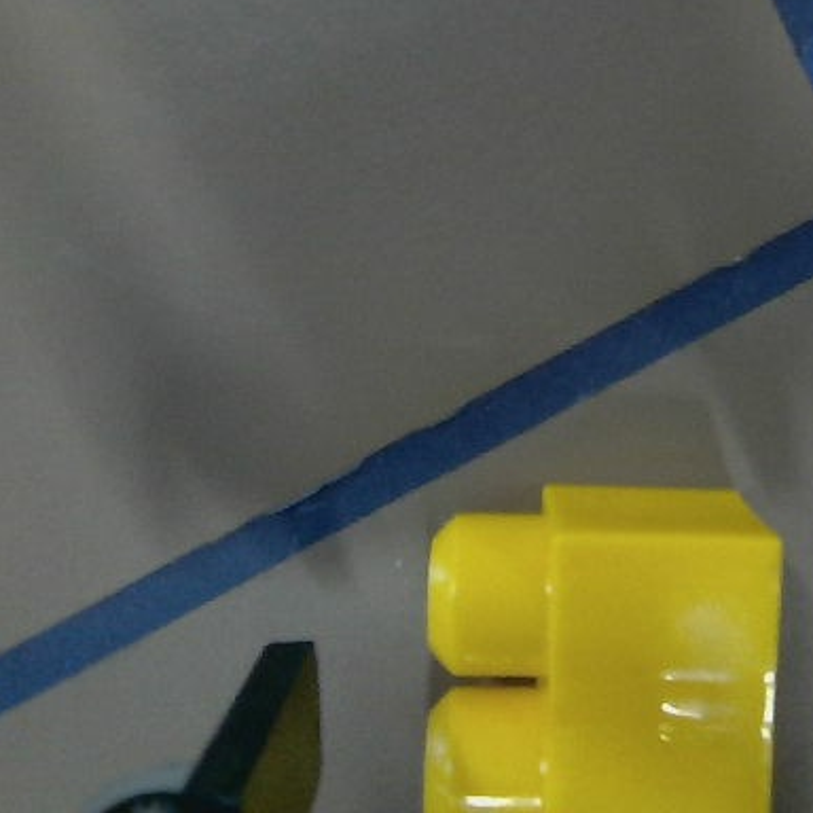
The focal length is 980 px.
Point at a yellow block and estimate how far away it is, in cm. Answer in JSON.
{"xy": [631, 600], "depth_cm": 15.9}
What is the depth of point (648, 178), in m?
0.187
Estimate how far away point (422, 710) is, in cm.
19.0
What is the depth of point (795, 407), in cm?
19.1
